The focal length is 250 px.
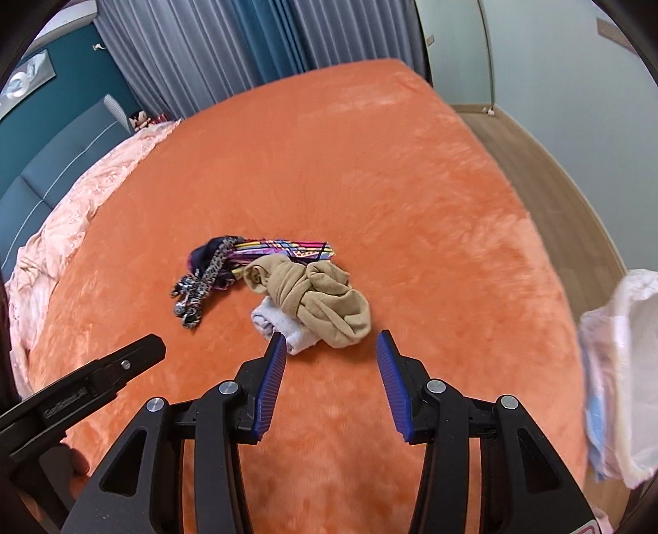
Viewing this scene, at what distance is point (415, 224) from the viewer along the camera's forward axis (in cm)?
28.0

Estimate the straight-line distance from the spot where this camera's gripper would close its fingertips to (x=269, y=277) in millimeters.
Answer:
87

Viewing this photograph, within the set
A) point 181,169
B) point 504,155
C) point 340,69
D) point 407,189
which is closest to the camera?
point 407,189

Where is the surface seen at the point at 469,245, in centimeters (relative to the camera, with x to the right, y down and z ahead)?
(15.1, -3.3, 24.6)

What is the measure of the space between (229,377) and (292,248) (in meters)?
0.150

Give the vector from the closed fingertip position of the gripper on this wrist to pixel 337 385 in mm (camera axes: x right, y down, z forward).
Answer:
(4, 57, 75)

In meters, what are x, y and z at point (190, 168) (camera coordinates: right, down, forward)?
(-0.404, -0.311, 0.610)

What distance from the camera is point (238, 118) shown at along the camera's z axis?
2.564ft

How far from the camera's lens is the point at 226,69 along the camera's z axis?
53.16 inches

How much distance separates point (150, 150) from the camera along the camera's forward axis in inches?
43.20

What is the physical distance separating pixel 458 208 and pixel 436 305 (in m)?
0.138

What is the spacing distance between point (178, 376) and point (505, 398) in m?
0.307

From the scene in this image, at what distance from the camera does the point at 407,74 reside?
689mm

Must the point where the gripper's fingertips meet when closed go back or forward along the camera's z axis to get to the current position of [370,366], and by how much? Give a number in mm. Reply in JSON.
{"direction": "forward", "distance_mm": 77}

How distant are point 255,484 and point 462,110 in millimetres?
2187

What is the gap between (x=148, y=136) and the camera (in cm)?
116.2

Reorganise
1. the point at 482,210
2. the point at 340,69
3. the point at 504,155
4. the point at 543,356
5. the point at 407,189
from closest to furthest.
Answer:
the point at 543,356 → the point at 482,210 → the point at 407,189 → the point at 340,69 → the point at 504,155

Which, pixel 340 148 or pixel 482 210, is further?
pixel 340 148

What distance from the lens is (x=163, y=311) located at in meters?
0.311

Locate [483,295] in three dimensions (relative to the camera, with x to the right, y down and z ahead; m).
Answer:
(0.145, 0.019, 0.211)

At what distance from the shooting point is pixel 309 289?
0.192m

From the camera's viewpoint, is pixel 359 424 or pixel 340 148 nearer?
pixel 359 424

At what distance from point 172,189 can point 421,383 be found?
722 mm

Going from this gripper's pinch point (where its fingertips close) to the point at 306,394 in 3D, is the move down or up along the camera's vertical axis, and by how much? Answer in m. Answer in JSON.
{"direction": "down", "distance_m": 0.067}

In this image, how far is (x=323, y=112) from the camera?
22.26 inches

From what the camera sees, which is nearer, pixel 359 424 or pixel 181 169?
pixel 359 424

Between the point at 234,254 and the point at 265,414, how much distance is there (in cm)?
23.1
